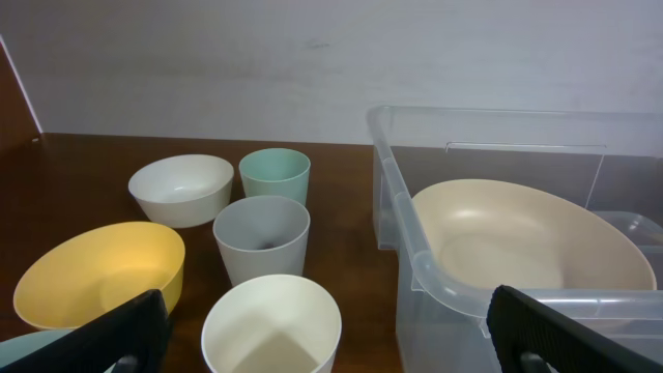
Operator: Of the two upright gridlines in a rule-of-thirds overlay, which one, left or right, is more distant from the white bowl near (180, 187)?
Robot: right
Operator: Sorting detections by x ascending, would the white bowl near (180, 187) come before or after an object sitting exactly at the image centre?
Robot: before
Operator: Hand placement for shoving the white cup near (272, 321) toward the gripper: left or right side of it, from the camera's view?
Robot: left
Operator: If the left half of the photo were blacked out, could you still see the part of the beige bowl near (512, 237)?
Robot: yes
